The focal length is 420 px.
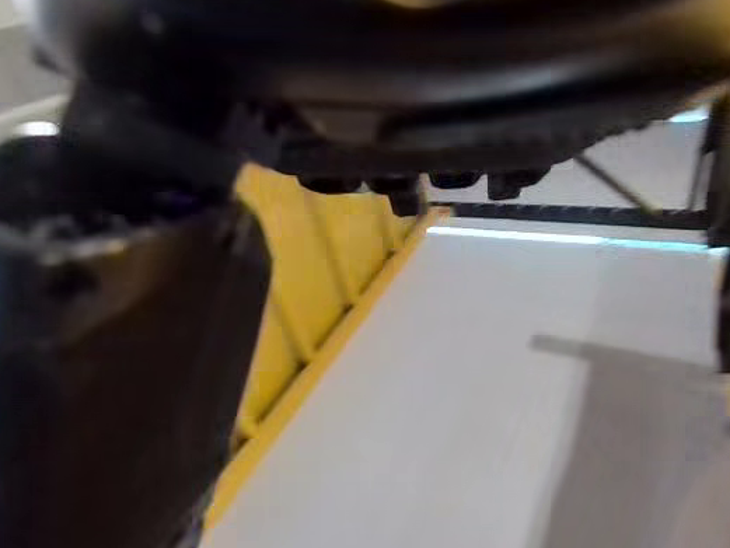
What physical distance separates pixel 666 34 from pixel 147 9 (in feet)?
0.198

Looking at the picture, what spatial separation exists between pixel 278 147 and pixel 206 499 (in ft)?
0.188

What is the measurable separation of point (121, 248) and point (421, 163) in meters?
0.045

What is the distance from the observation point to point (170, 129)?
0.058 metres

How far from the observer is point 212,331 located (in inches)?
2.36

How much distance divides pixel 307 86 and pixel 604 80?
3.7cm

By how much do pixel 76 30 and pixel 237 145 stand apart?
0.022 meters

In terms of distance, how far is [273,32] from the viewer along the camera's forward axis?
50 mm

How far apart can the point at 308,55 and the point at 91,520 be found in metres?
0.061

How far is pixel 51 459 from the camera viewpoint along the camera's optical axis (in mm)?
47

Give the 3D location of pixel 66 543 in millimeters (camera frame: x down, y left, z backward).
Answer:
(31, 34, -50)

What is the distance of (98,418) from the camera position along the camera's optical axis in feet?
0.165

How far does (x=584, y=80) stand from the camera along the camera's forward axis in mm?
51

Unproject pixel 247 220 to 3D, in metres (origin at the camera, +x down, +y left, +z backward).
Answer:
(-0.008, 0.017, -0.063)

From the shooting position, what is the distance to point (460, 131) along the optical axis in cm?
6.1

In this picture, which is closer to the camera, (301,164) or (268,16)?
(268,16)

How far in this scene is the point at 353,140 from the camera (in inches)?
2.55

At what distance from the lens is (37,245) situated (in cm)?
4.5

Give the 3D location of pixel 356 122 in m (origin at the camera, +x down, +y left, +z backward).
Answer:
(-0.022, 0.001, -0.061)

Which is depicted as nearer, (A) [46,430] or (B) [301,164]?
(A) [46,430]
